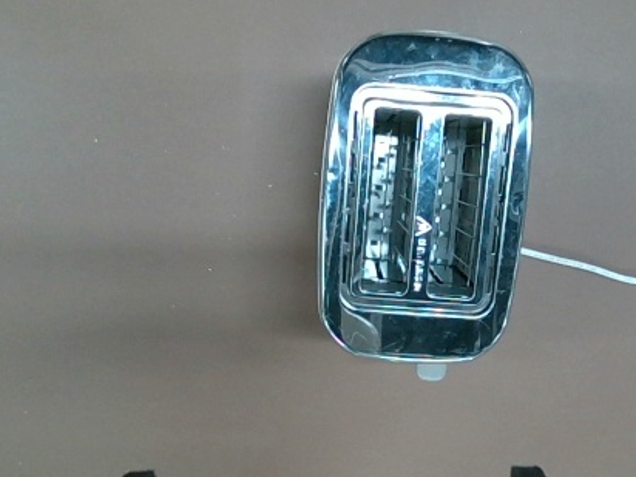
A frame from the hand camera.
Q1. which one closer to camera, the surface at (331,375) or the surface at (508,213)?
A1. The surface at (508,213)

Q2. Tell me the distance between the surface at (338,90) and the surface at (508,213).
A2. 15.6 centimeters

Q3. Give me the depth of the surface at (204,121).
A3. 62.6 centimeters

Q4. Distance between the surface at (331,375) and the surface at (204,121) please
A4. 30.1 centimeters

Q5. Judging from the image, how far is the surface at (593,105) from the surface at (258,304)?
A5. 41.0 centimeters

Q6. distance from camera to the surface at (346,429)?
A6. 66.1 centimeters

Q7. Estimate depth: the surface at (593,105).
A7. 60.1 centimeters

